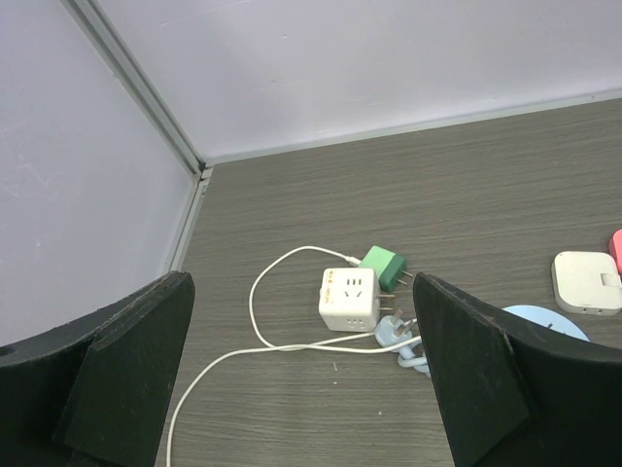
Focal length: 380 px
Shifting the green plug adapter at (390, 265) which way, right or left in the camera view, would widen the horizontal gap between it and the white cube socket at (586, 279)?
Answer:
Left
Loading items starting from the right side of the image, is the green plug adapter at (390, 265) loaded after or before the white cube socket at (586, 279)?
Answer:
After
